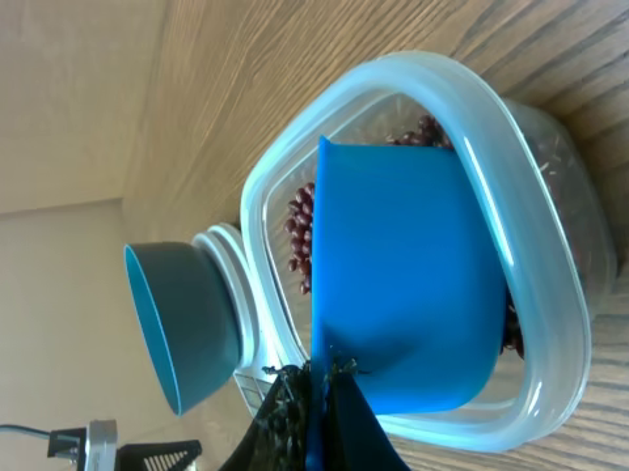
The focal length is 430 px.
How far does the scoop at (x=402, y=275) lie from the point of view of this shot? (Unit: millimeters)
Somewhere near 102mm.
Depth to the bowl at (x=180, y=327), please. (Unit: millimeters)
Maybe 338mm.
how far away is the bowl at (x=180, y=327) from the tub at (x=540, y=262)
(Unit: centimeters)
I get 30.0cm.
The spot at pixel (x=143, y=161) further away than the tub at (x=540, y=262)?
Yes
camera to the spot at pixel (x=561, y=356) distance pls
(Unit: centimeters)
Estimated at 9.0cm.
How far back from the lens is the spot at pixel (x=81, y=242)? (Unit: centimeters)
The spot at pixel (x=81, y=242) sits about 112.2cm away.
